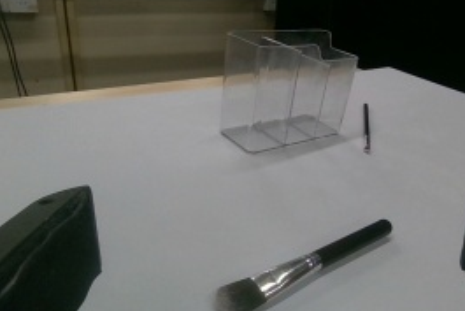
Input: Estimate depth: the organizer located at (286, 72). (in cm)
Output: roughly 33.7 centimeters
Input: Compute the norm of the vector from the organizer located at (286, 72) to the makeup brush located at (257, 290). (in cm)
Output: roughly 20.3 centimeters
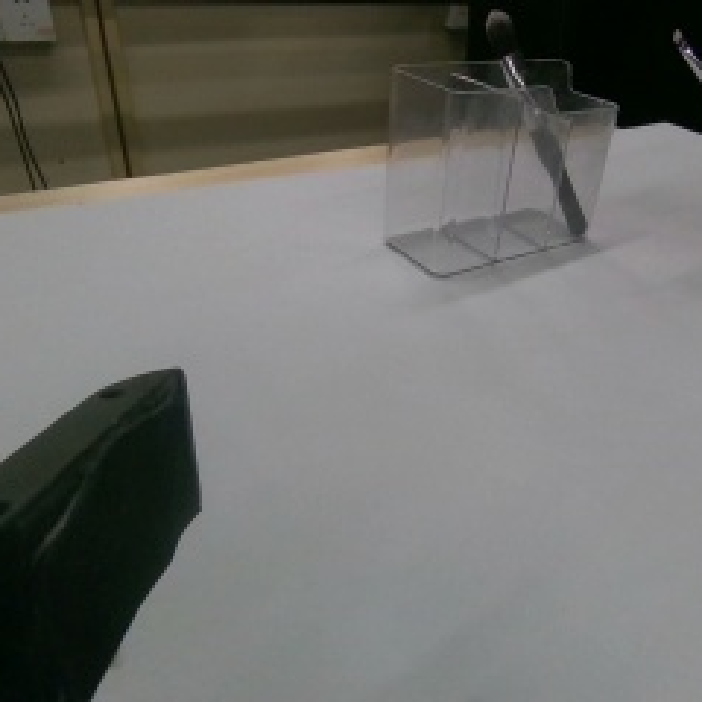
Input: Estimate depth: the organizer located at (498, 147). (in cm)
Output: roughly 32.9 centimeters
